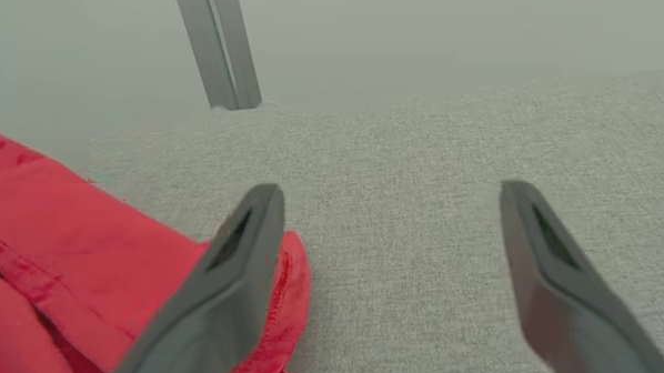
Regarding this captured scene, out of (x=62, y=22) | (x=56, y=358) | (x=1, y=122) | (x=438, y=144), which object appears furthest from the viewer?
(x=1, y=122)

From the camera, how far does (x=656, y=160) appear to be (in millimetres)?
316

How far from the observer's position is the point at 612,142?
0.339 m

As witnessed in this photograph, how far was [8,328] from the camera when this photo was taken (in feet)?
0.764

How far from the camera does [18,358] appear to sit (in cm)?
22.1

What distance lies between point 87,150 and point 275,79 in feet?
1.200

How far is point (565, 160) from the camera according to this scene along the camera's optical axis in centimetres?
32.7

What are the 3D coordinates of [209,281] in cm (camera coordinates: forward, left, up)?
(8.5, 1.8, -1.4)

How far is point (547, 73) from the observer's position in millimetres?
718

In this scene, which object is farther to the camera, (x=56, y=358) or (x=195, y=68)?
(x=195, y=68)

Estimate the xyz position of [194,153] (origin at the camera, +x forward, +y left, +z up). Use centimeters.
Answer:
(39.8, 9.6, 2.4)

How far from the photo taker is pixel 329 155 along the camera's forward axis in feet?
1.207

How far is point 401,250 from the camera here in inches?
10.95

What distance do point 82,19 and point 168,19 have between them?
11.3cm

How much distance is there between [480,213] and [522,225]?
0.674 ft

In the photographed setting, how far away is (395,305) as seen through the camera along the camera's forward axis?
251 millimetres

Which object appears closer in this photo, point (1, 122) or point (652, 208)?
point (652, 208)

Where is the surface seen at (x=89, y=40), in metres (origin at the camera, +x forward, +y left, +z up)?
(0.742, 0.321, 0.195)

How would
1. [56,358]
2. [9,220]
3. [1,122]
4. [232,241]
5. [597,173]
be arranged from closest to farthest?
[232,241] → [56,358] → [9,220] → [597,173] → [1,122]

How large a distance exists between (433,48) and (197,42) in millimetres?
315

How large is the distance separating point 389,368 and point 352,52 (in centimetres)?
55.9

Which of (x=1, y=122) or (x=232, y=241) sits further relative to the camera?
(x=1, y=122)

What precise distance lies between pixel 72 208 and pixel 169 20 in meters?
0.508
